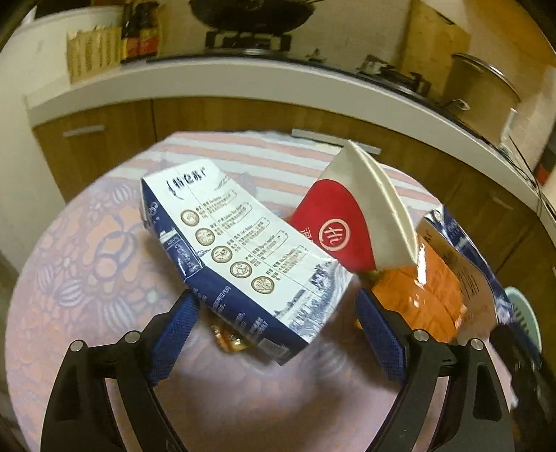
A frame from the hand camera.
> Estimate how far the surface at (376,409) lies from the surface at (121,141) in the physical scene. Don't use digits.
Four hundred eighty-eight millimetres
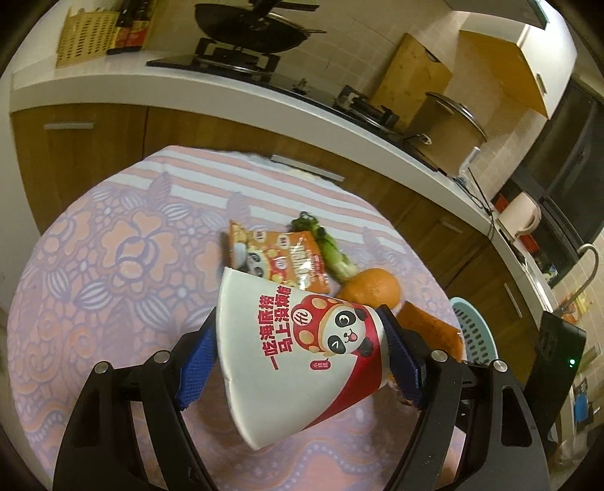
> Estimate how far the surface at (402,266) lies from the surface at (128,237) in the physical scene. Don't use digits.
Three hundred sixty-two millimetres
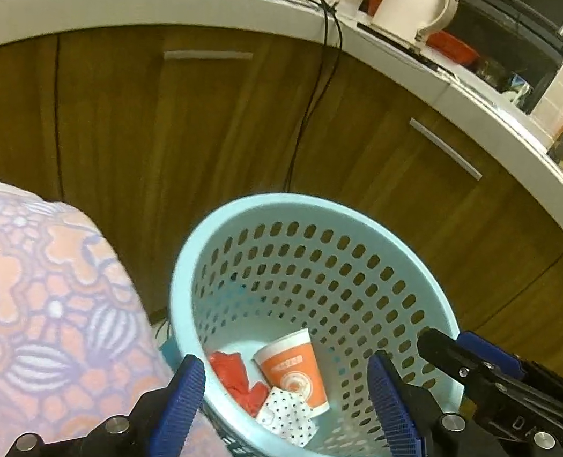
> Estimate how far the surface at (456,290) lies from the surface at (526,198) in the physical scene. Don't use digits.
Two hundred four millimetres
